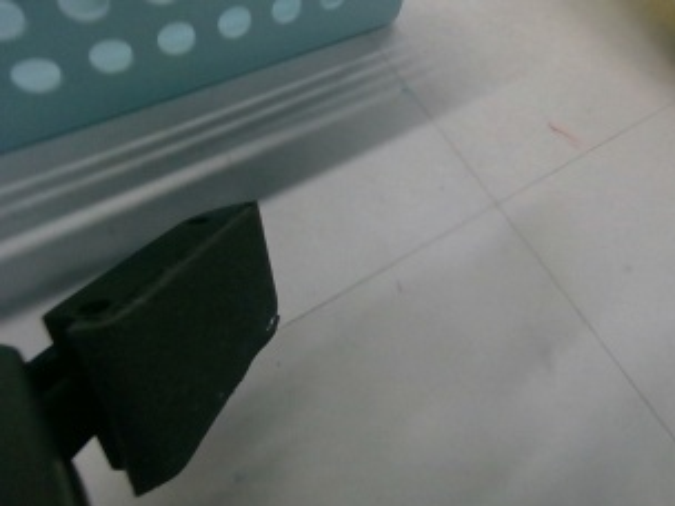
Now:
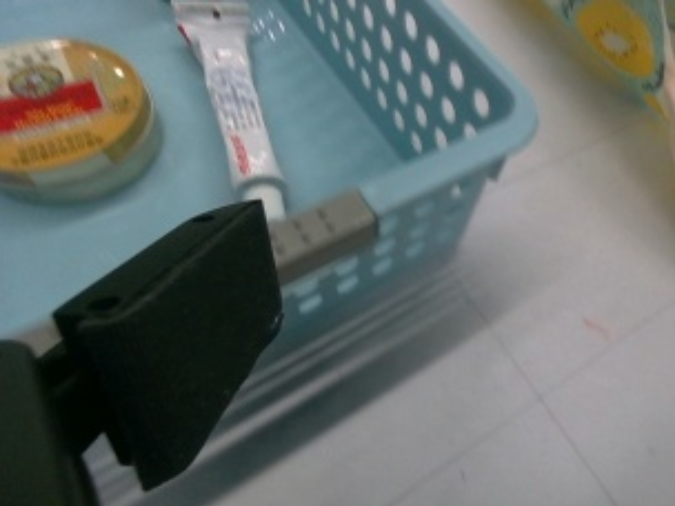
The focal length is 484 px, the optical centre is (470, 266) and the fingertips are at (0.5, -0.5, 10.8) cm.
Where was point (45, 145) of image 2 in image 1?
out of view
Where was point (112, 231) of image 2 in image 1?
out of view
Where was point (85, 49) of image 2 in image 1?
out of view
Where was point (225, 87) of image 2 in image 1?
out of view
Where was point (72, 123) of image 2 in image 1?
out of view
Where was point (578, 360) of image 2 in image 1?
[542, 167]
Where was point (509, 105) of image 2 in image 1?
out of view
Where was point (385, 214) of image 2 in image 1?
out of view
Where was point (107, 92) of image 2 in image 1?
out of view
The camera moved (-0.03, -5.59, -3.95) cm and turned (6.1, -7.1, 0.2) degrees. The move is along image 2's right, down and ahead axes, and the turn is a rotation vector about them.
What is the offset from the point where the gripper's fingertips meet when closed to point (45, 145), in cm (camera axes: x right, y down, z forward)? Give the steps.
In image 1: out of view, so can't triangulate
Depth ≈ 18.0 cm
Right of the camera ≈ -16.0 cm
Down from the camera ≈ -4.6 cm
From the fingertips = (right, down, depth) − fingertips = (-16.0, -4.6, 18.0) − (0.5, -0.5, 10.8) = (-16.5, -4.1, 7.2) cm
If I closed now, would that point be between the fingertips? no
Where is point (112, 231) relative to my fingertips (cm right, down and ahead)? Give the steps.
In image 1: out of view, so can't triangulate
Depth ≈ 19.4 cm
Right of the camera ≈ -14.6 cm
Down from the camera ≈ -1.4 cm
From the fingertips = (right, down, depth) − fingertips = (-14.6, -1.4, 19.4) − (0.5, -0.5, 10.8) = (-15.1, -0.9, 8.6) cm
If I closed now, would that point be between the fingertips? no
